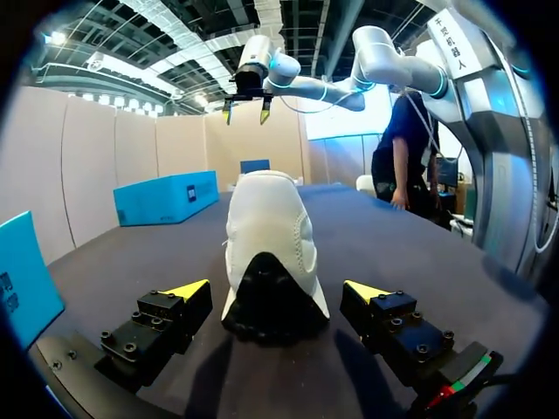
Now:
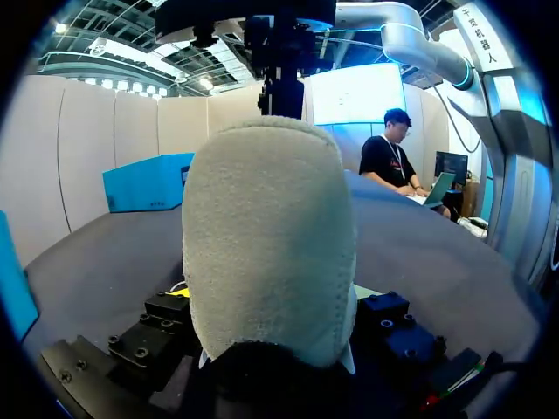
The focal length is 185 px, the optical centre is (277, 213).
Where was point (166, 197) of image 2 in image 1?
[175, 212]
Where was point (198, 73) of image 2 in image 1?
[193, 90]
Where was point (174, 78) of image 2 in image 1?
[169, 95]
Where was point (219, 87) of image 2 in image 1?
[214, 104]
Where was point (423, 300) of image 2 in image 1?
[386, 278]
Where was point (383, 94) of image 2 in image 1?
[371, 106]
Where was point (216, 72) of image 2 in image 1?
[210, 88]
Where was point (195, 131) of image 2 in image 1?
[192, 149]
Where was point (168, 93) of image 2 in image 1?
[164, 110]
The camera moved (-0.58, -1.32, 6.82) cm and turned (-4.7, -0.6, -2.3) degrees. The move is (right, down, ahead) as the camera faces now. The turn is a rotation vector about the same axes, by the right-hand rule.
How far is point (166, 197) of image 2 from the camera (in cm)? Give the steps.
Same point in image 1: (175, 212)
Lens distortion: too large to triangulate
Depth by eye: about 40.7 cm
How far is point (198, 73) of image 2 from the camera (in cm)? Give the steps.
Same point in image 1: (193, 90)
Lens distortion: too large to triangulate
Depth by eye: about 392.6 cm
